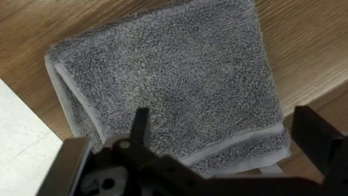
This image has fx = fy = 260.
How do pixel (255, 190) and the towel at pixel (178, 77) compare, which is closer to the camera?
pixel (255, 190)

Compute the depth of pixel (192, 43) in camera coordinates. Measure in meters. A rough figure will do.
roughly 0.22m

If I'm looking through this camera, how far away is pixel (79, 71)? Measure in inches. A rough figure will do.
roughly 9in

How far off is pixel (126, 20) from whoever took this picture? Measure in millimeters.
roughly 224mm

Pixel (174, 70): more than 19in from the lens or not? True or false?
false

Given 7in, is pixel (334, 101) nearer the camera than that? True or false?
false

